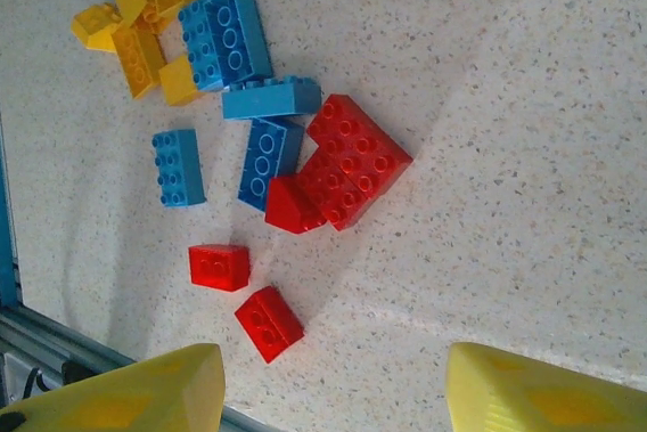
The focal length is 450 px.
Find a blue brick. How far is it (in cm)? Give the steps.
Location: (174, 146)
Edges: (172, 131), (183, 205)
Apparent size = sqrt((183 - 172)^2 + (205 - 131)^2) = 75 px
Real size: about 6.1 cm
Distance from the camera = focal length * real size / apparent size = 450 * 6.1 / 75 = 36.6 cm
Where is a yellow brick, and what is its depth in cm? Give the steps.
Location: (137, 47)
Edges: (130, 29), (152, 88)
Apparent size = sqrt((152 - 130)^2 + (88 - 29)^2) = 63 px
Real size: about 5.3 cm
Distance from the camera = focal length * real size / apparent size = 450 * 5.3 / 63 = 37.9 cm
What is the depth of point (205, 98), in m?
0.365
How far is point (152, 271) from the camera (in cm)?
44.1
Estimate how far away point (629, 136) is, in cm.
21.4
